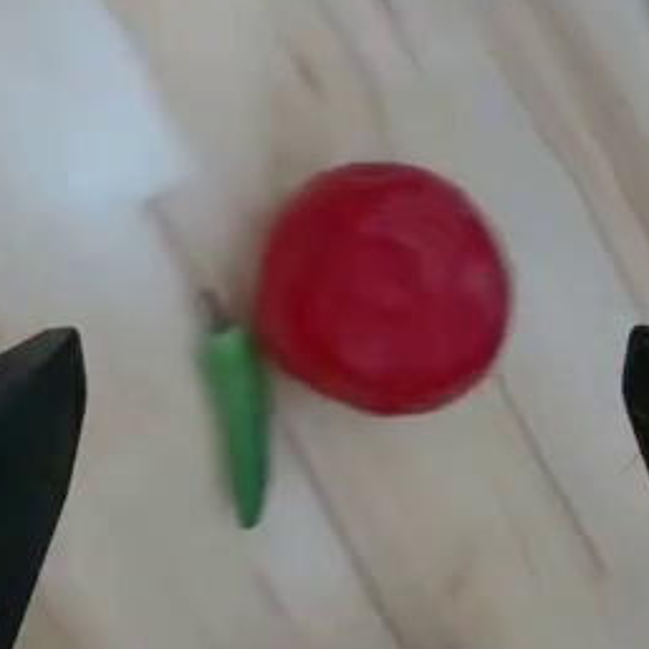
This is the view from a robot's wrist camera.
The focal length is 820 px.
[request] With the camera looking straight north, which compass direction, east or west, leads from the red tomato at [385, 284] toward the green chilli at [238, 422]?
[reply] west
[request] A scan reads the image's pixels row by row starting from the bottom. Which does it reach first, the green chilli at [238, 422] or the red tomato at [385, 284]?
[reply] the green chilli
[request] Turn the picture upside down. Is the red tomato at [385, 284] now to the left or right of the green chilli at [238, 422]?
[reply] left
